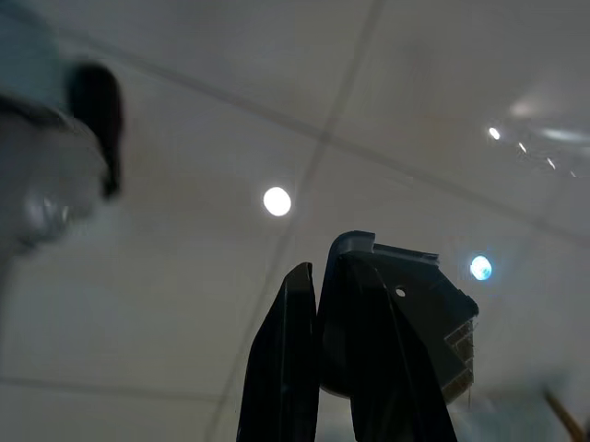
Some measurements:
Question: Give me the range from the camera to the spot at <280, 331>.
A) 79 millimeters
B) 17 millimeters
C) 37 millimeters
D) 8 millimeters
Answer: A)

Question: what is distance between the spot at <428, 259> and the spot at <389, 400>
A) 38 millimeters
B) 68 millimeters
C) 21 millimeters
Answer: B)

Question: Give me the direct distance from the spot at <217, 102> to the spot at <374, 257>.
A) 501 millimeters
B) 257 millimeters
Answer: A)

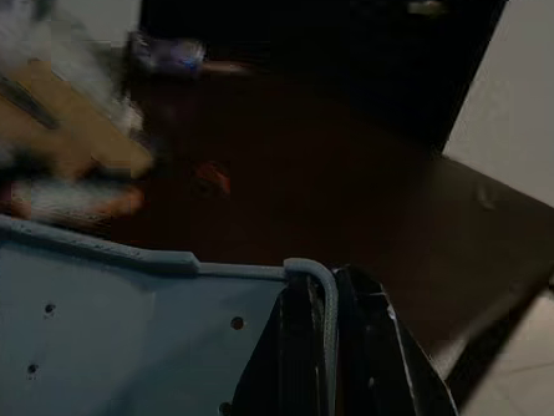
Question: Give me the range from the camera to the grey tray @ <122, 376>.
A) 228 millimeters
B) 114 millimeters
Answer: B)

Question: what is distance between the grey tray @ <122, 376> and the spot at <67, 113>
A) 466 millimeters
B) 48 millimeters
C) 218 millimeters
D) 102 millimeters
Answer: A)

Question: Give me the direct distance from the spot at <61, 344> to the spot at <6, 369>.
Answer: 14 millimeters

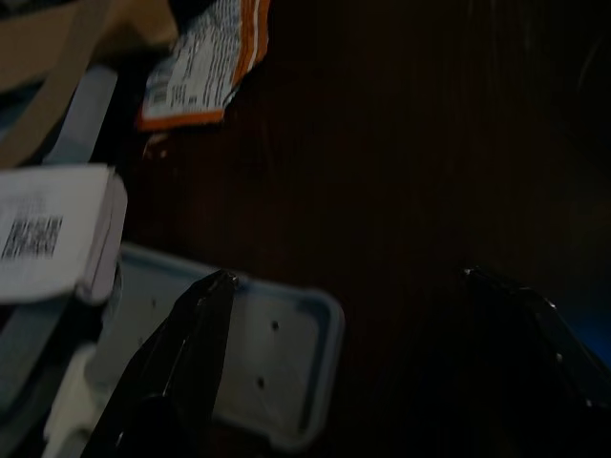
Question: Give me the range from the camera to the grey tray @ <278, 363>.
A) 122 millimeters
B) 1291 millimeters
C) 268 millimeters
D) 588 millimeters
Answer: A)

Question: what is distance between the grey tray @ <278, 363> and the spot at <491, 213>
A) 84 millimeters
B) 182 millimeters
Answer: A)

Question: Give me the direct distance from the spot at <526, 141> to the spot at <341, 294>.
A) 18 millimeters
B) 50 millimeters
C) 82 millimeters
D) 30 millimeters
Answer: C)

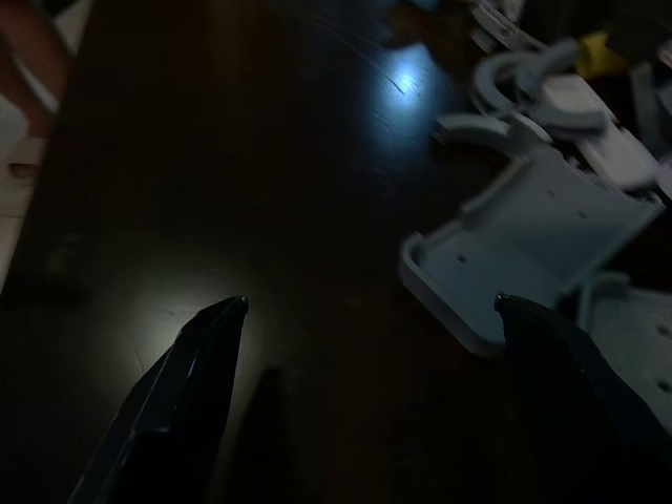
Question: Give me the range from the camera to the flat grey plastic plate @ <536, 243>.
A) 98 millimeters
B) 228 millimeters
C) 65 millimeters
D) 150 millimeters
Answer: D)

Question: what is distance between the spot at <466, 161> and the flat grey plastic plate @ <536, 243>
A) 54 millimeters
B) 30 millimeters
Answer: A)

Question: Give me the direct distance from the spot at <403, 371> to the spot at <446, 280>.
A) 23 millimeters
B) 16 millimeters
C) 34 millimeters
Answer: C)

